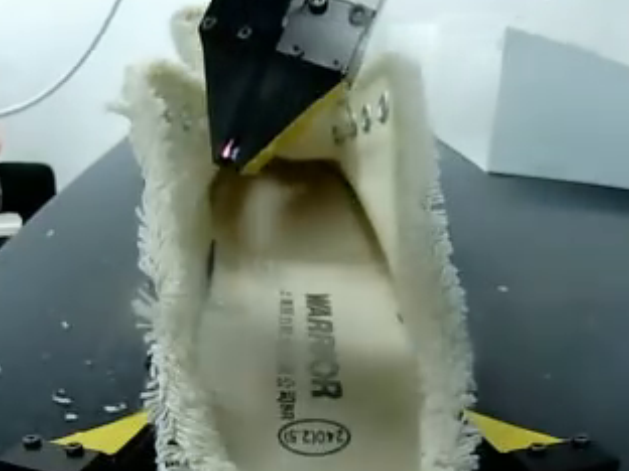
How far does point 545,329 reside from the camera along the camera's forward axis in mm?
172

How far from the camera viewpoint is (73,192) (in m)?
0.303

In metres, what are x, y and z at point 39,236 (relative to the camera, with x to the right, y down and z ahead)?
(-0.175, -0.003, 0.232)

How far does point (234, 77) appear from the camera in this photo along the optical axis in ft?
0.371

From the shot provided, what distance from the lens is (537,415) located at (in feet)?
0.413

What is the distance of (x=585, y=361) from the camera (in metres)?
0.151

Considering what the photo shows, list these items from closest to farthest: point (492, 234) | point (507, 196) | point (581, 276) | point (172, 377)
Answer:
1. point (172, 377)
2. point (581, 276)
3. point (492, 234)
4. point (507, 196)

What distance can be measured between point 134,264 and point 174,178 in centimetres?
11.7

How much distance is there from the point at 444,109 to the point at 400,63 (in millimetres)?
386

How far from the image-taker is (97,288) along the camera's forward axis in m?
0.184

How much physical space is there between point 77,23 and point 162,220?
1.610 m

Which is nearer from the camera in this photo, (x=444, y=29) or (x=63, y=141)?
(x=444, y=29)

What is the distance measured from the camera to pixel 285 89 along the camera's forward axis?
0.112 m

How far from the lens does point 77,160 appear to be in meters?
1.480

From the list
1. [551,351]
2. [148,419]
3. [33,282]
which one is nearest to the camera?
[148,419]

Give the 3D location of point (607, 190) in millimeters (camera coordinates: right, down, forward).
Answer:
(315, -56, 381)

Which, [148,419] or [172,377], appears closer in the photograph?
[172,377]

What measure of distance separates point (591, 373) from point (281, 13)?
0.176 metres

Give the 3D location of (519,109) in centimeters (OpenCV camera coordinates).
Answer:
(19.1, -12.1, 35.7)

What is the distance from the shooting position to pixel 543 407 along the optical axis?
0.129 meters

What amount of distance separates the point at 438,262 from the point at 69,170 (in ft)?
5.711

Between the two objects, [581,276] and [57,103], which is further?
[57,103]

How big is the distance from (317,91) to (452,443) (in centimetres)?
9.2
